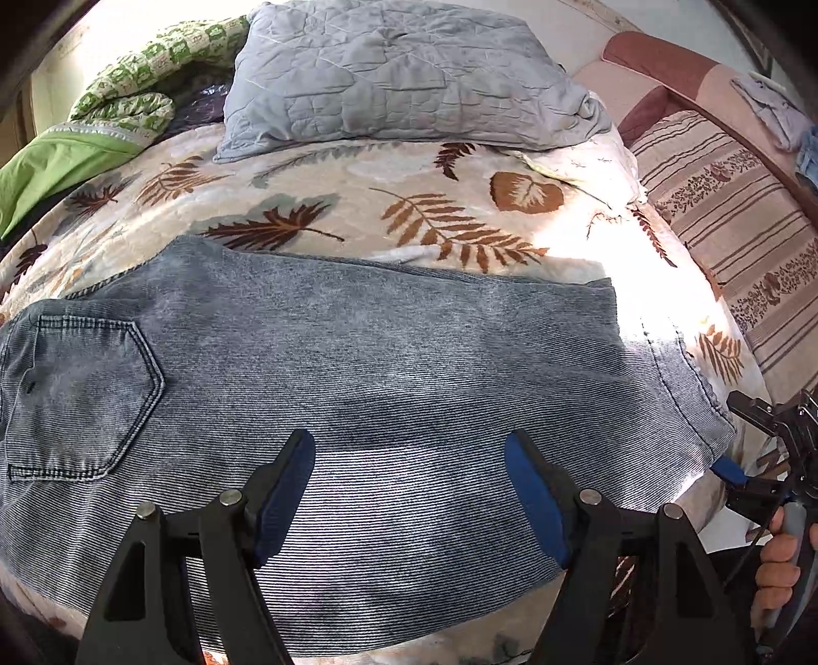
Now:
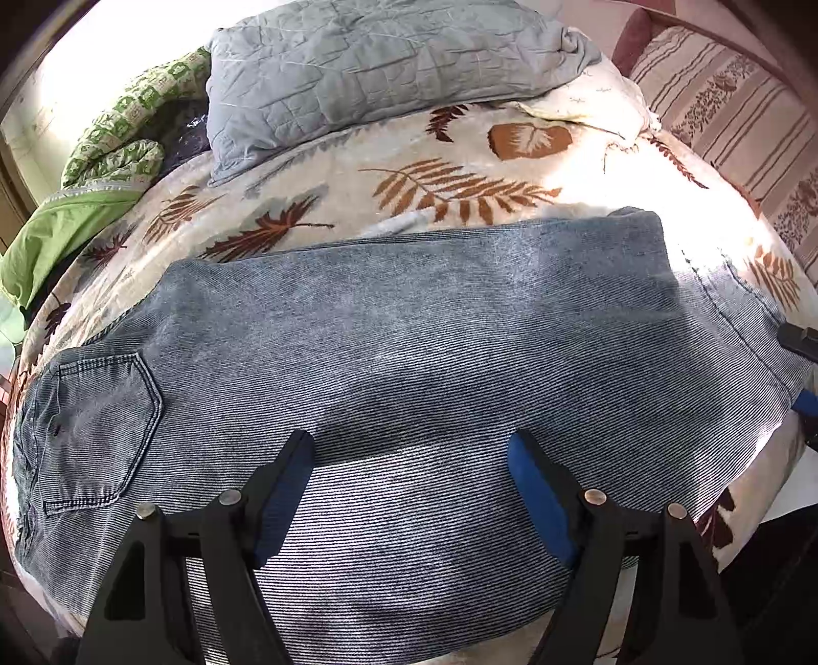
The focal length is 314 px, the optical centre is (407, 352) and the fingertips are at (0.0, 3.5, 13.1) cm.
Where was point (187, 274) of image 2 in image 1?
[196, 253]
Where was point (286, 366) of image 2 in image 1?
[301, 367]
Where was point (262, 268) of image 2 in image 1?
[281, 268]
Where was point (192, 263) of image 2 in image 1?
[203, 242]
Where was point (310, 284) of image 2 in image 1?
[327, 294]
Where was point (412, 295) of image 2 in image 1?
[421, 325]
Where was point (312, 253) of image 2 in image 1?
[333, 266]
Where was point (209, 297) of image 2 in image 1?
[217, 282]
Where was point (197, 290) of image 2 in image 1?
[204, 271]
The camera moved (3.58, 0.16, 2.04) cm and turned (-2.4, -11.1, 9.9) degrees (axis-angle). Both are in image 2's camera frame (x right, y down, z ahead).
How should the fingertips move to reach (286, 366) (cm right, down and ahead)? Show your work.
Same point in image 1: (301, 367)
Lens distortion: small
Corrected for the turn = (301, 367) rotated by (2.4, 11.1, -9.9) degrees = (368, 366)
Disparity in x = 368 - 286 = 82 px
Pixels from centre = 368 - 407 = -39 px
Depth = (focal length × move right - pixels from centre × move ahead) / disparity = (314 × 3.58 - (-39) × 2.04) / 82 = (1124.12 - (-79.56)) / 82 = 1203.68 / 82 = 14.7 cm
Right of the camera ≈ -5.9 cm
Down from the camera ≈ 0.7 cm
From the fingertips = (right, down, depth) - fingertips = (-5.9, 0.7, 14.7) - (0.0, 3.5, 13.1) = (-5.9, -2.8, 1.6) cm
If I closed now, would that point be between the fingertips? no
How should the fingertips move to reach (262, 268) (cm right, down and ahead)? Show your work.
Same point in image 1: (281, 268)
Lens distortion: large, but it has little effect on this depth
Corrected for the turn = (281, 268) rotated by (2.4, 11.1, -9.9) degrees = (333, 276)
Disparity in x = 333 - 262 = 71 px
Pixels from centre = 333 - 407 = -74 px
Depth = (focal length × move right - pixels from centre × move ahead) / disparity = (314 × 3.58 - (-74) × 2.04) / 71 = (1124.12 - (-150.96)) / 71 = 1275.08 / 71 = 18.0 cm
Right of the camera ≈ -9.3 cm
Down from the camera ≈ -5.3 cm
From the fingertips = (right, down, depth) - fingertips = (-9.3, -5.3, 18.0) - (0.0, 3.5, 13.1) = (-9.3, -8.8, 4.9) cm
If I closed now, would that point be between the fingertips? no
